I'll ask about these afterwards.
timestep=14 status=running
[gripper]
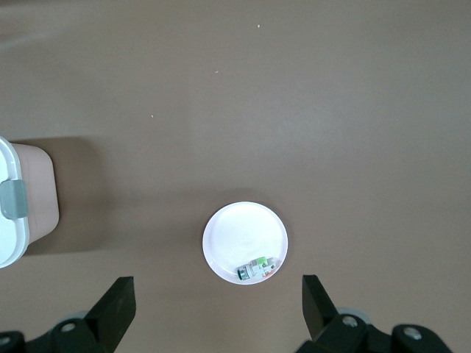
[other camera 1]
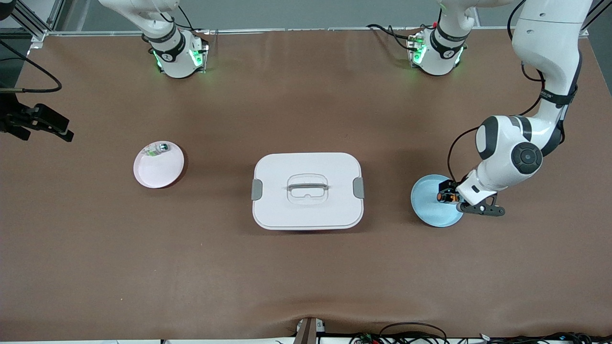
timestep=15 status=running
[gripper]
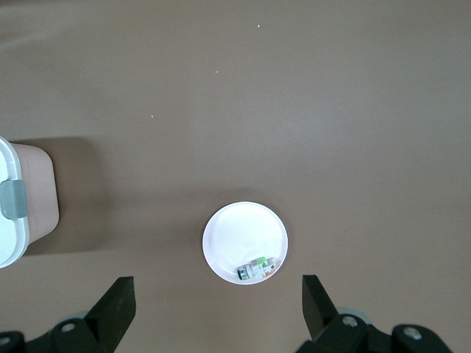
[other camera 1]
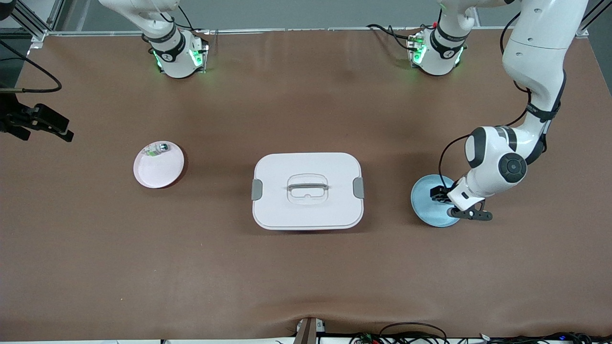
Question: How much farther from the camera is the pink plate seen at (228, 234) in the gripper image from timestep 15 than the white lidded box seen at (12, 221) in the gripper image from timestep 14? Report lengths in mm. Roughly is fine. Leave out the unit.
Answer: 149

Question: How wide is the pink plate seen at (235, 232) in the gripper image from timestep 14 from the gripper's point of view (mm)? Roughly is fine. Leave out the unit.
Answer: 186

